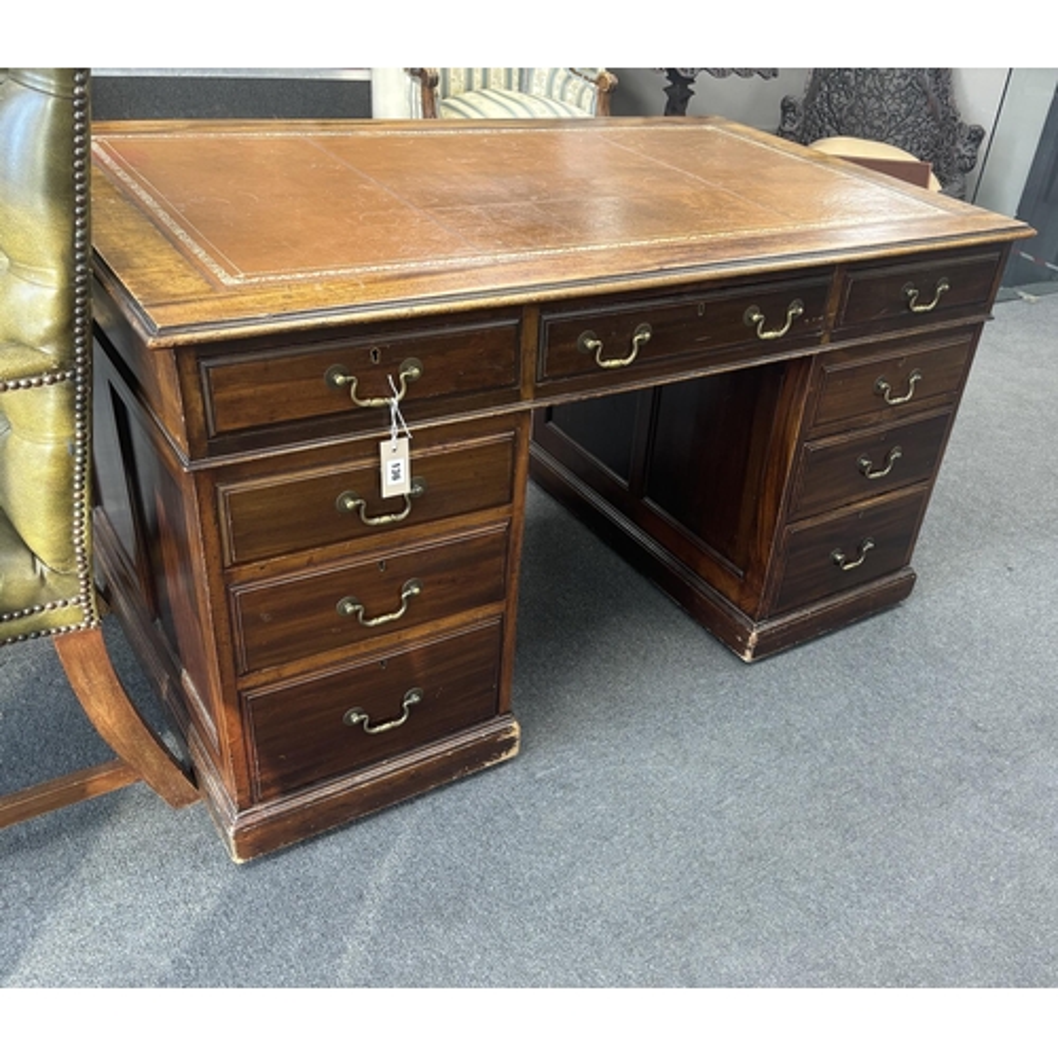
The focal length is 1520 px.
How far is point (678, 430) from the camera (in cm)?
281.8
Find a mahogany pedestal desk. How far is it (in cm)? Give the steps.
Location: (494, 379)
Edge pixels: (100, 519), (1027, 233)
Span in the image = √((1027 - 100)² + (519 - 233)²) = 970 px
True span ≈ 145.7 cm
Depth = focal length · true span / span in the image = 1520 · 145.7 / 970 = 228.3 cm
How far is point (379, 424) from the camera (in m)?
2.043
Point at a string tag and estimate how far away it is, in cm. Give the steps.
Location: (394, 451)
Edge pixels: (392, 377), (394, 494)
Span in the image = √((394 - 392)² + (494 - 377)²) = 117 px
True span ≈ 15.9 cm
Depth = focal length · true span / span in the image = 1520 · 15.9 / 117 = 206.6 cm
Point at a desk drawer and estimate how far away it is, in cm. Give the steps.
Location: (369, 367)
Edge pixels: (204, 396), (517, 354)
Span in the image = √((517 - 204)² + (396 - 354)²) = 316 px
True span ≈ 41.3 cm
Depth = focal length · true span / span in the image = 1520 · 41.3 / 316 = 198.7 cm
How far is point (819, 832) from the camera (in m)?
2.424
